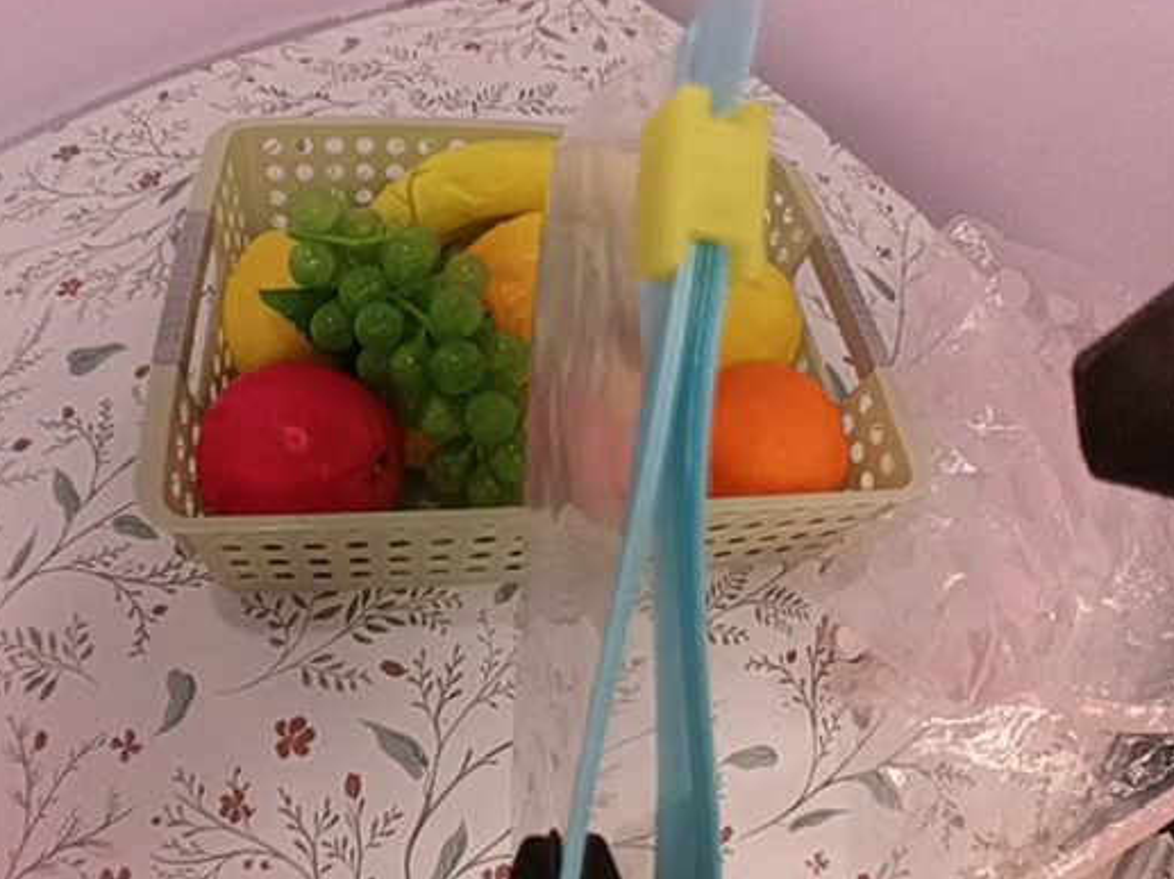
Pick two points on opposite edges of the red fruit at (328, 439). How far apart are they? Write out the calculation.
True span ≈ 7.4 cm
Edge pixels: (200, 439), (403, 439)
Span in pixels = 403 − 200 = 203 px
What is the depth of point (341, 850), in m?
0.256
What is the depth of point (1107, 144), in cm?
42.9
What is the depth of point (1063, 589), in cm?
26.0
